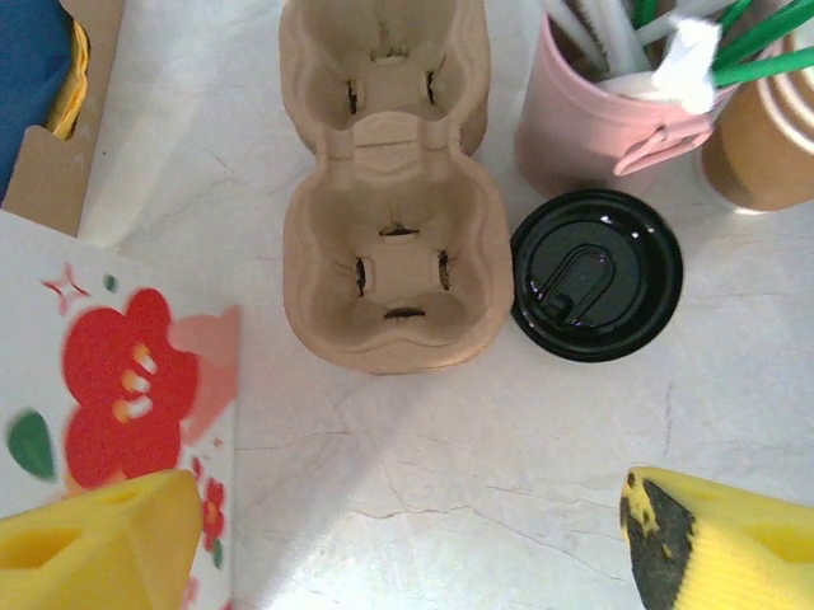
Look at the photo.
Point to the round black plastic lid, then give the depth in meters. 597,275, 0.272 m
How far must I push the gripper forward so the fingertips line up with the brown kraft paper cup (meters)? ~0.169 m
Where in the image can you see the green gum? Not in frame
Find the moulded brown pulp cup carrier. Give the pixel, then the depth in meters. 383,254, 0.273 m
